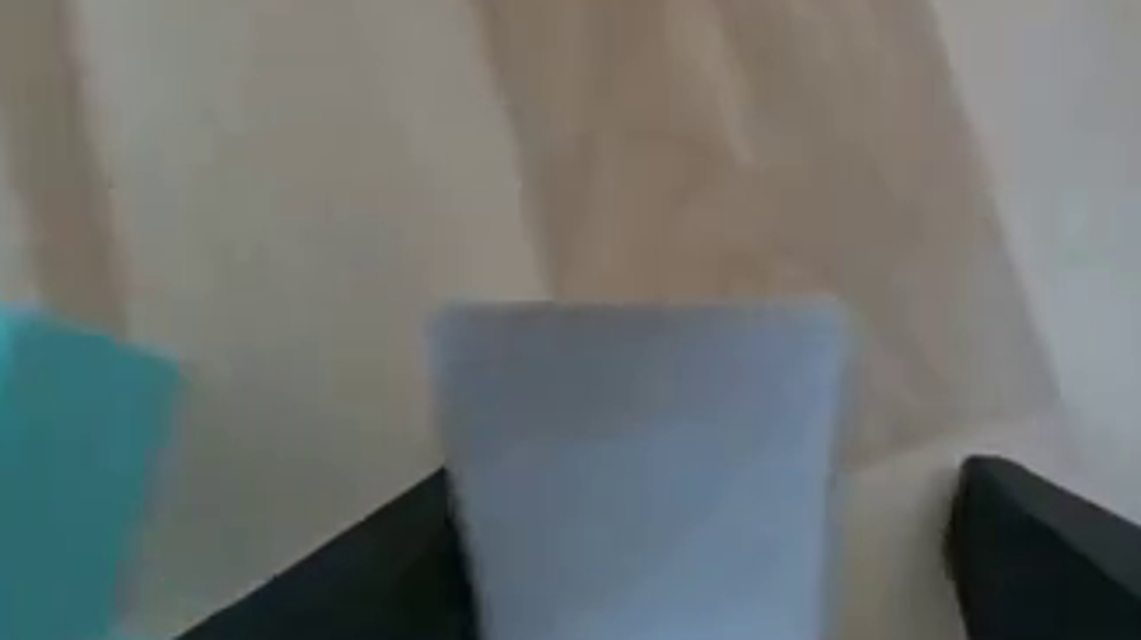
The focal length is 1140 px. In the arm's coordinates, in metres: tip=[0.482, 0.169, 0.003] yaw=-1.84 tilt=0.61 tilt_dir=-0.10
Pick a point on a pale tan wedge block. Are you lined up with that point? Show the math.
Pale tan wedge block: pixel (645, 564)
Where the gripper would land if it went straight down: (742, 511)
Gap right in the image ≈ -0.007 m
Gap up in the image ≈ -0.006 m
Image right, in the arm's axes = (cos(yaw), sin(yaw)) = (cos(-1.84), sin(-1.84)) = (-0.266, -0.964)
Image up, in the arm's axes = (-sin(yaw), cos(yaw)) = (0.964, -0.266)
Move = gap right × image right + gap up × image up = -0.007 × (-0.266, -0.964) + (-0.006) × (0.964, -0.266) = (-0.004, 0.008) m
Goal = tip + move = (0.482, 0.169) + (-0.004, 0.008) = (0.478, 0.177) m
Distance to move = √((-0.004)² + 0.008²) = 0.009 m
Lined up (within 0.02 m)? 0.009 < 0.02, so yes
